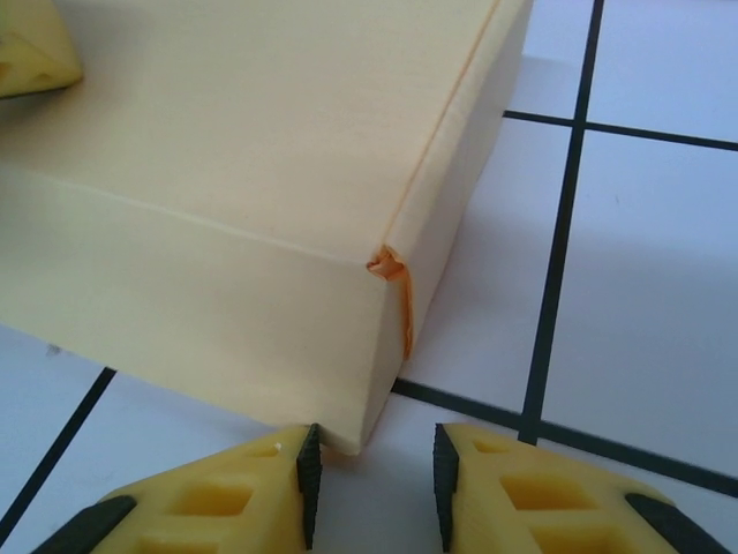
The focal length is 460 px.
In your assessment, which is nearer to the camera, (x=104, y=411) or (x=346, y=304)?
(x=346, y=304)

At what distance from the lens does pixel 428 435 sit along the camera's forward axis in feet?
0.323

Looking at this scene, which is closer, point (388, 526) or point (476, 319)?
point (388, 526)

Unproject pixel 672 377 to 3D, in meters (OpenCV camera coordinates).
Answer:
(0.067, 0.021, 0.100)

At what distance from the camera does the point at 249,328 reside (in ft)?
0.318

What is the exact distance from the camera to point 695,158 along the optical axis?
0.133 m

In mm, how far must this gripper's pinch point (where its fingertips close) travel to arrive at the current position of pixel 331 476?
12

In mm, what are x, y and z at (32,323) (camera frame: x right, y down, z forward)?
(-86, 11, 115)

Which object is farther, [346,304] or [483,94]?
[483,94]

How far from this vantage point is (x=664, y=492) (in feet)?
0.290

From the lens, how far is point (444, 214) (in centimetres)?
10.6

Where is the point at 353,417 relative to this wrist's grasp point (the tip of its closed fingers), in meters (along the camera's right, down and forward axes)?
(-0.005, -0.006, 0.003)

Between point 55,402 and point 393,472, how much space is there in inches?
3.28

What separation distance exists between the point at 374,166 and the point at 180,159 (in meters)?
0.043

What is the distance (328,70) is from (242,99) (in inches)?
0.87

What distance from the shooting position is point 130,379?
0.364 feet

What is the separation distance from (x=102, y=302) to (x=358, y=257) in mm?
69

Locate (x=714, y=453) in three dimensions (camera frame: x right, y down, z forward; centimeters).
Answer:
(7.0, 3.4, 9.1)

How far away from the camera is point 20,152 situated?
0.324 ft

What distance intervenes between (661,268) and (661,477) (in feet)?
0.170

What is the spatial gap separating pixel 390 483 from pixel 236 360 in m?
0.043

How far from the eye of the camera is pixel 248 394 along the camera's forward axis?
10.5 cm

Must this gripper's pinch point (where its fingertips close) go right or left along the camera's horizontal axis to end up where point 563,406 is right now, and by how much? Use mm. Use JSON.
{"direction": "right", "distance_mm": 40}

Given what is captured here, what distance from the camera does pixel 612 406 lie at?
0.321 feet

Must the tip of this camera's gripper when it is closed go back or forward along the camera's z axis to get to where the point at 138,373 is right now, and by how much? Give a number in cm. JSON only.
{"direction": "forward", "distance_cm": 1.8}
